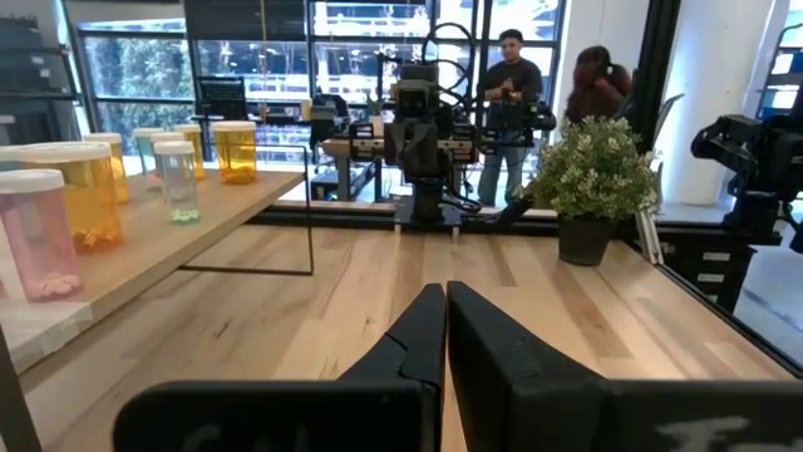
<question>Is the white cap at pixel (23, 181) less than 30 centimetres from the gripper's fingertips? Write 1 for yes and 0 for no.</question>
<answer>1</answer>
